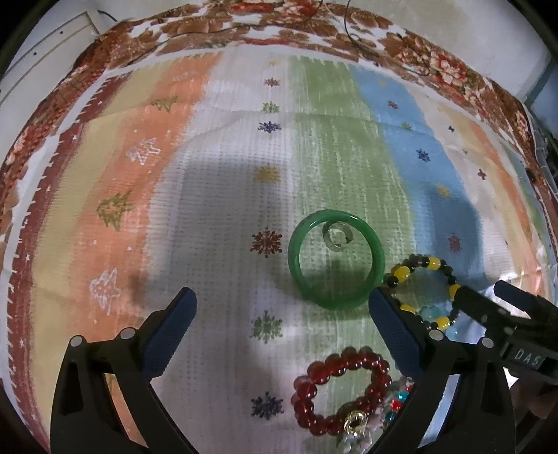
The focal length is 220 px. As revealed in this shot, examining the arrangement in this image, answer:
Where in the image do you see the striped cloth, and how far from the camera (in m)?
(209,209), 0.158 m

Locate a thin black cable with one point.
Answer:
(346, 24)

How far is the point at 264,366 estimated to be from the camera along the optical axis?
4.75 inches

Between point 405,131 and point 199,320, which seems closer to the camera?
point 199,320

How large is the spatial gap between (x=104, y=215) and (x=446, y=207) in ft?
1.140

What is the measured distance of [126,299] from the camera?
0.123 meters

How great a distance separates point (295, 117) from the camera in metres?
0.212

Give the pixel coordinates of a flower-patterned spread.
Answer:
[313,21]

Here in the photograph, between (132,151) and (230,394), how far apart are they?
0.235 meters

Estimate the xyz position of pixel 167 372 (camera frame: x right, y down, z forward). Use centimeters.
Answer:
(-7.9, 9.7, 10.8)

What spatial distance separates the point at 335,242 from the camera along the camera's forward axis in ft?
0.527

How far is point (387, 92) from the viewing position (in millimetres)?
280

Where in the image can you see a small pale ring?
[336,238]

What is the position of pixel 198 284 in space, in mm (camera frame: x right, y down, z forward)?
(-58, 37, 136)

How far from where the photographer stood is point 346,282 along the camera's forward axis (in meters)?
0.150

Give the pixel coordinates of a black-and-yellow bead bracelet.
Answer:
[432, 262]

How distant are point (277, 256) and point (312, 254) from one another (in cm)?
2.5

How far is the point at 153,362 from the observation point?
0.059m

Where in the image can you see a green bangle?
[303,276]

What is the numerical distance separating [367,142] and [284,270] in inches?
6.62

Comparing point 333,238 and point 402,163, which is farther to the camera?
point 402,163

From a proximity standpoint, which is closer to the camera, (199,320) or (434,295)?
(199,320)

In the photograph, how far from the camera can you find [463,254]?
0.170 metres
